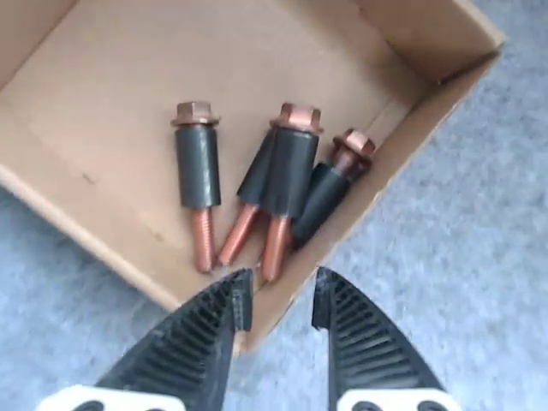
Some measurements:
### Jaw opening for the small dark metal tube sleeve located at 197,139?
0.016 meters

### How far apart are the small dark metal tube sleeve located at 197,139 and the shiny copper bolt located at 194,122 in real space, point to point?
0.007 meters

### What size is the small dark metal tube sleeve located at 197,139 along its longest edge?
0.035 meters

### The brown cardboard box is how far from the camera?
0.174 meters

